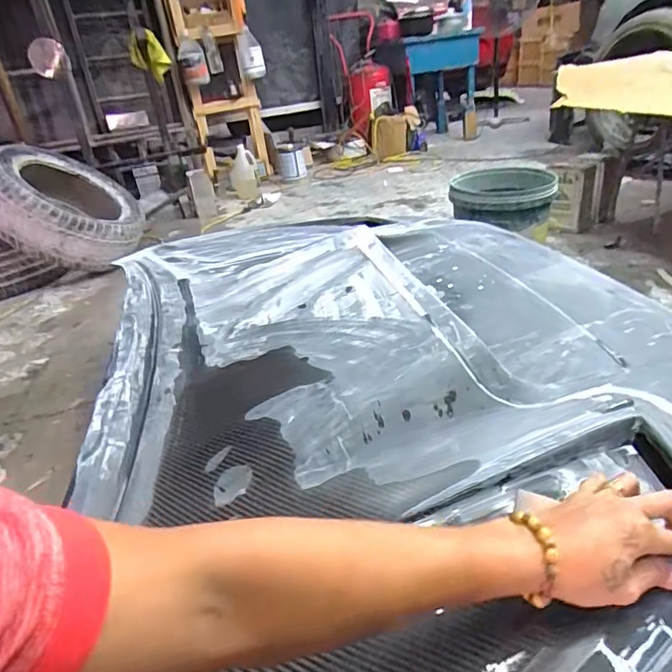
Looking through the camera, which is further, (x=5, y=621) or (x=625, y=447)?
(x=625, y=447)

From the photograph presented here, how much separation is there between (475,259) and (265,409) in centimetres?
56.2

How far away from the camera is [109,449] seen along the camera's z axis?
0.658 m

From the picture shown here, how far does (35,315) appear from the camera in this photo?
5.869 ft

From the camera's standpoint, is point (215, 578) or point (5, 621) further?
point (215, 578)

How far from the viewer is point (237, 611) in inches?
10.61

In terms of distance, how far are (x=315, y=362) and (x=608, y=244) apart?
148.8 centimetres

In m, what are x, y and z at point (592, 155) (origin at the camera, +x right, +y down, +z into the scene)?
(0.967, -0.680, 1.923)

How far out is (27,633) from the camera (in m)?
0.186

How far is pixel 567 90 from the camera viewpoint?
5.733 ft

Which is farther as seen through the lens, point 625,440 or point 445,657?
point 625,440

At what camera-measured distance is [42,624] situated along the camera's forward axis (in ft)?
0.623

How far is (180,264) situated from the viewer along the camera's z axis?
47.60 inches

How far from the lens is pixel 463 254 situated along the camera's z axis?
1.023m

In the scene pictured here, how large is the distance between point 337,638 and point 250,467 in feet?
0.919

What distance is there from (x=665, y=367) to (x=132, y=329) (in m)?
0.846

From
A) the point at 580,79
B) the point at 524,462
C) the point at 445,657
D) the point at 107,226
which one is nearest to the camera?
the point at 445,657

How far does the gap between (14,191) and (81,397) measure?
3.079 ft

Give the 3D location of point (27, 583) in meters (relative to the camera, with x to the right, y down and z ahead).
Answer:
(-0.116, 0.093, 0.191)

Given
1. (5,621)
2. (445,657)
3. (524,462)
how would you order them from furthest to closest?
(524,462) > (445,657) > (5,621)

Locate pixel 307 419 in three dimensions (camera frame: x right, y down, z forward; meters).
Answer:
(-0.033, 0.097, 0.590)

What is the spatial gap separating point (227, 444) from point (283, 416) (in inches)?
2.90

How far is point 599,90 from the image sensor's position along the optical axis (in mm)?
1642
